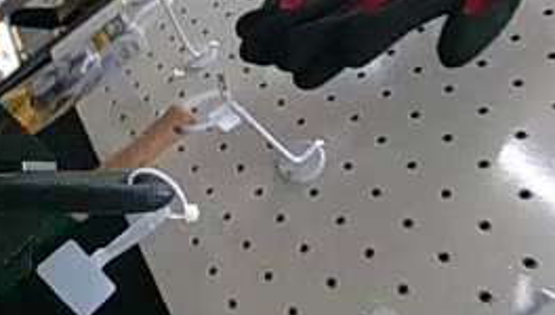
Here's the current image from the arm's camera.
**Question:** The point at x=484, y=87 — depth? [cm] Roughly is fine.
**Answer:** ~32 cm.

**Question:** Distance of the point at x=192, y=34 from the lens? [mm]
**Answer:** ~469 mm.

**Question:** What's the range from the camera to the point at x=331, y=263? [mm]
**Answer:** ~282 mm.

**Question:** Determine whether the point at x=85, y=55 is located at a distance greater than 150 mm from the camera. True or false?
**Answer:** True.

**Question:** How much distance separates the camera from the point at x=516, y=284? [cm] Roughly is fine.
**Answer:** ~24 cm.

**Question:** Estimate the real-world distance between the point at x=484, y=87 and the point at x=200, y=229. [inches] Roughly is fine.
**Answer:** ~9 in.

